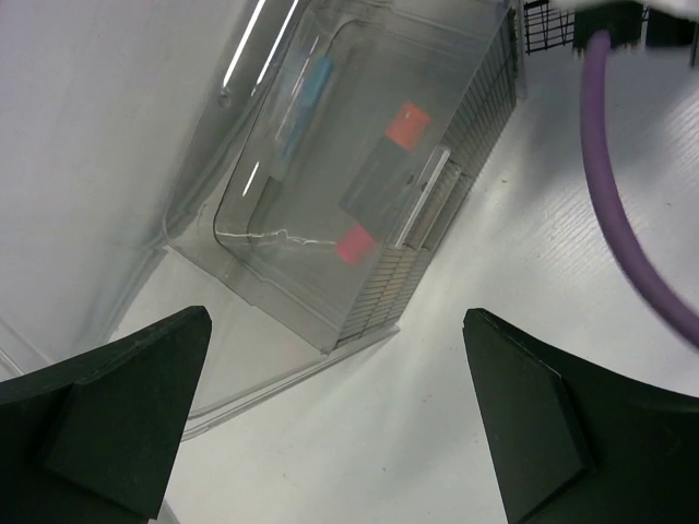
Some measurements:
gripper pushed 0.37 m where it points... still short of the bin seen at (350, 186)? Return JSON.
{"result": false}
